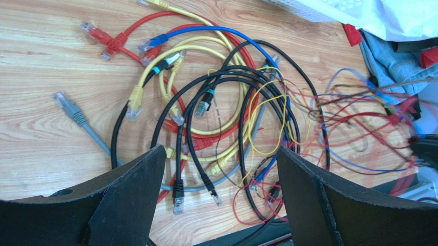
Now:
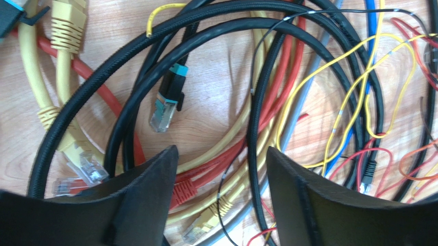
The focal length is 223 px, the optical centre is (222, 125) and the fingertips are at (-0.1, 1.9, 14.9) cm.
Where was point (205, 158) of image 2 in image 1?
[217, 131]
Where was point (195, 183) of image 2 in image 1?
[213, 141]
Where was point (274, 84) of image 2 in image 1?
[247, 109]
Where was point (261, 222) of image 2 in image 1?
[244, 176]
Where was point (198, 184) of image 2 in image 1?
[214, 142]
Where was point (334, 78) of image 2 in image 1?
[273, 113]
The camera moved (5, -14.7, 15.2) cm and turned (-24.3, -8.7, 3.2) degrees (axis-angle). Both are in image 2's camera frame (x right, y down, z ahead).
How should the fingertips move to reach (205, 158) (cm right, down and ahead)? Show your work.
Match in image 1: (217, 131)
Lens distortion: small
Corrected for the turn = (217, 131) rotated by (24.3, 8.7, -3.2) degrees = (250, 30)
Disparity in y = 30 − 158 = -128 px
Pixels from centre = 30 − 125 = -95 px
Depth = (focal length × move down − pixels from centre × move ahead) ÷ disparity = (223 × (-14.7) − (-95) × 15.2) ÷ (-128) = (-3278.1 − (-1444)) ÷ (-128) = -1834.1 ÷ (-128) = 14.3 cm
Right of the camera = (x − centre x) × depth ÷ focal length = (205 − 222) × 14.3 ÷ 223 = -1.1 cm
Down from the camera = (y − centre y) × depth ÷ focal length = (158 − 125) × 14.3 ÷ 223 = 2.1 cm
From the fingertips = (right, down, depth) − fingertips = (-1.1, 2.1, 14.3) − (-0.1, 1.9, 14.9) = (-1.0, 0.2, -0.6) cm
If I closed now, would that point be between the fingertips? yes
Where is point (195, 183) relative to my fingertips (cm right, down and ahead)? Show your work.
Match in image 1: (213, 141)
Lens distortion: small
Corrected for the turn = (213, 141) rotated by (24.3, 8.7, -3.2) degrees = (246, 42)
Disparity in y = 42 − 183 = -141 px
Pixels from centre = 42 − 125 = -83 px
Depth = (focal length × move down − pixels from centre × move ahead) ÷ disparity = (223 × (-14.7) − (-83) × 15.2) ÷ (-141) = (-3278.1 − (-1261.6)) ÷ (-141) = -2016.5 ÷ (-141) = 14.3 cm
Right of the camera = (x − centre x) × depth ÷ focal length = (195 − 222) × 14.3 ÷ 223 = -1.7 cm
Down from the camera = (y − centre y) × depth ÷ focal length = (183 − 125) × 14.3 ÷ 223 = 3.7 cm
From the fingertips = (right, down, depth) − fingertips = (-1.7, 3.7, 14.3) − (-0.1, 1.9, 14.9) = (-1.6, 1.8, -0.6) cm
If I closed now, would that point be between the fingertips? yes
